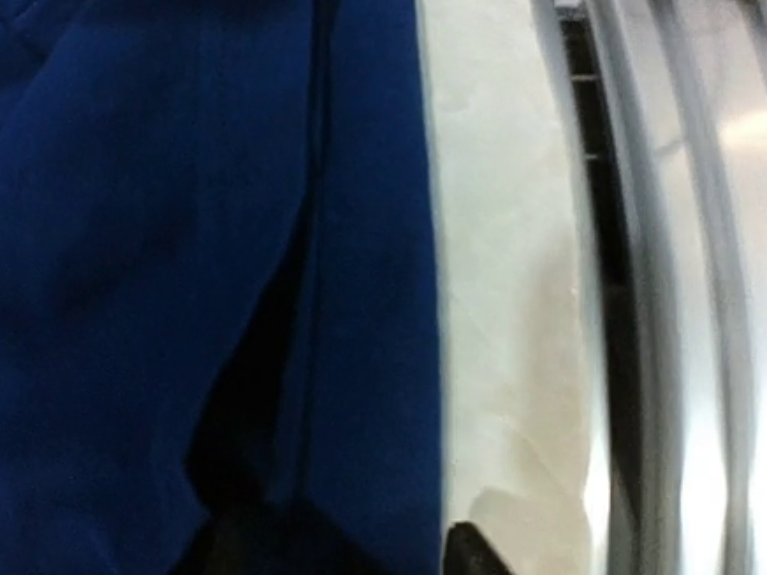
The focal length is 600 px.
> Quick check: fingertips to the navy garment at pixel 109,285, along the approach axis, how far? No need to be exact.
5 cm
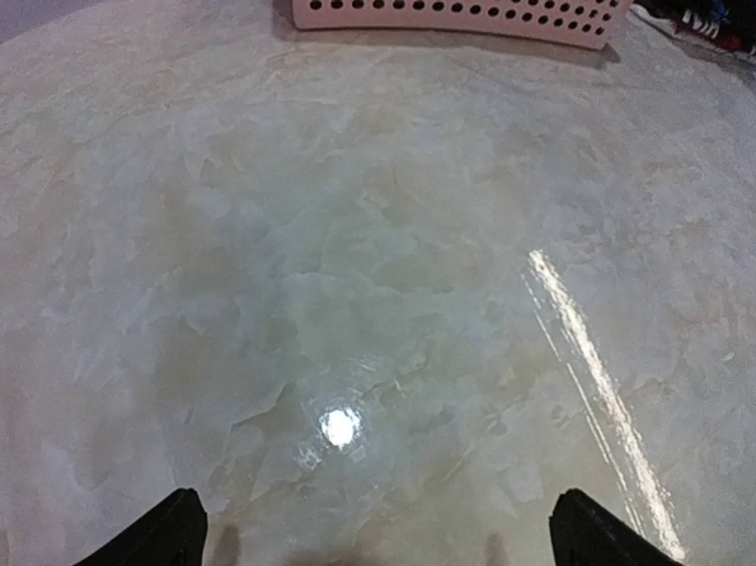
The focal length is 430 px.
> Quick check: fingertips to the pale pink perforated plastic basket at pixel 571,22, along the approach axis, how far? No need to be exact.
29 cm
